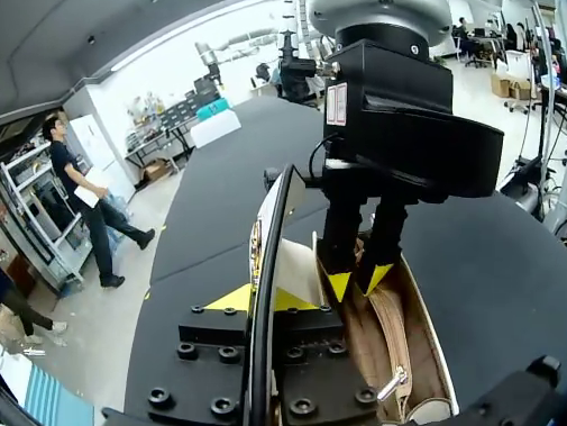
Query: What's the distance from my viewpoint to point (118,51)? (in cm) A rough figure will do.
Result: 319
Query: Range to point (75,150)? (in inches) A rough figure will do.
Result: 111
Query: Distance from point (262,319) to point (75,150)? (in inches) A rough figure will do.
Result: 181
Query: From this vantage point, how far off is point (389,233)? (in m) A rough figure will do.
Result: 0.17
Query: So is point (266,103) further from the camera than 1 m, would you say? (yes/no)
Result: yes
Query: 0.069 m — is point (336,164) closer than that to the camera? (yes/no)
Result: no
